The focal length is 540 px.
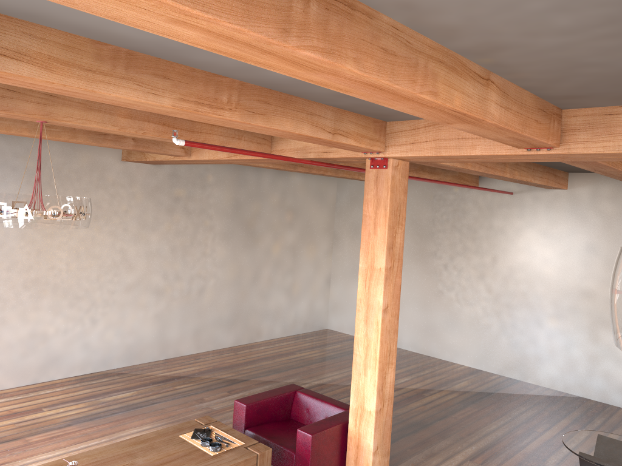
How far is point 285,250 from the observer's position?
10.5 metres

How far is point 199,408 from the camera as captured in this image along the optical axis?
21.9 ft

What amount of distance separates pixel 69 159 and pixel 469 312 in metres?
6.86

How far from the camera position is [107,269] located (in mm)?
7824

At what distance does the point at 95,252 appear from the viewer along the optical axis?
7.68 metres

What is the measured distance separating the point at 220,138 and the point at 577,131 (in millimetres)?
3119

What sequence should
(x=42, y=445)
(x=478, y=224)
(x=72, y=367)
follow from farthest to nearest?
(x=478, y=224), (x=72, y=367), (x=42, y=445)

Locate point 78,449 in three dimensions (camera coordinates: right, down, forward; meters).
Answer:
(-2.34, 2.43, 5.41)

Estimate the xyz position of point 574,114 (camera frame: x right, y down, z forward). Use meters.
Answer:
(1.80, -0.64, 3.68)

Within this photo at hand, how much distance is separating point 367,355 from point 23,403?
4388mm

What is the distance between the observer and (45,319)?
7218 mm

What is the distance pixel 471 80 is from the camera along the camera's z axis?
8.94ft

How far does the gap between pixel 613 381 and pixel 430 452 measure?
367 centimetres

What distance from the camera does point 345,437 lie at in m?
5.08

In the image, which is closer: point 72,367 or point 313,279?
point 72,367

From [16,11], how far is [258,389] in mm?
6148

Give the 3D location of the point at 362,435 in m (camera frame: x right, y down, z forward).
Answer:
(0.47, 2.08, 4.90)

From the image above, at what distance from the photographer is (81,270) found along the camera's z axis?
7546 mm

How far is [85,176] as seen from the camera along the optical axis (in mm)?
7528

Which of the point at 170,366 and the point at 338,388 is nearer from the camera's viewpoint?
the point at 338,388

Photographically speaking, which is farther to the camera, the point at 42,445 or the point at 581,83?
the point at 42,445

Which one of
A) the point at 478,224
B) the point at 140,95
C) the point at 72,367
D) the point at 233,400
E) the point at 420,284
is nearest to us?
the point at 140,95

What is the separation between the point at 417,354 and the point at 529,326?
7.04ft
